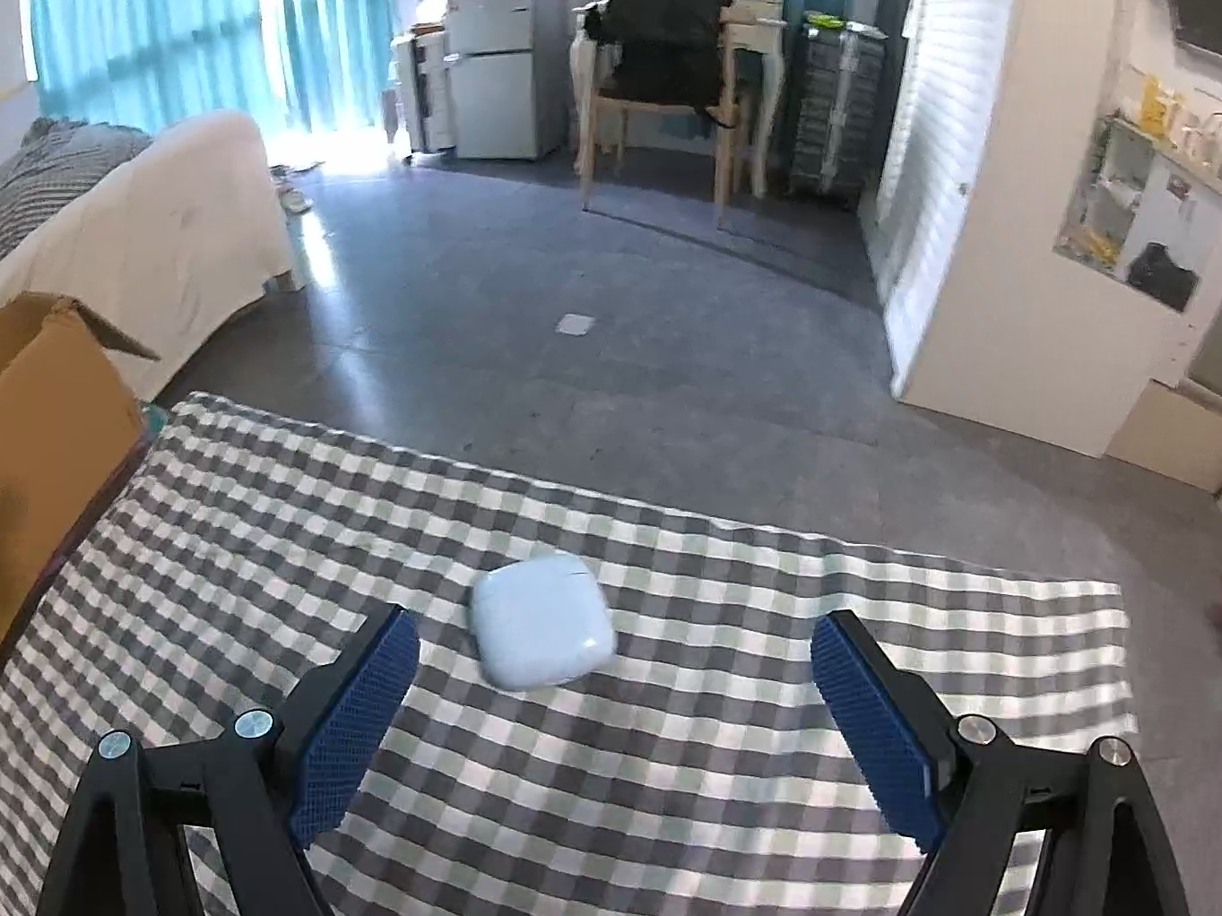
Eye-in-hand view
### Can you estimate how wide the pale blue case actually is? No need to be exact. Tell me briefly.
49 millimetres or so.

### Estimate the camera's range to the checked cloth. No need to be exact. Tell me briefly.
158 millimetres from the camera.

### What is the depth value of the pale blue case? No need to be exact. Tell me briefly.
The pale blue case sits about 185 millimetres away.

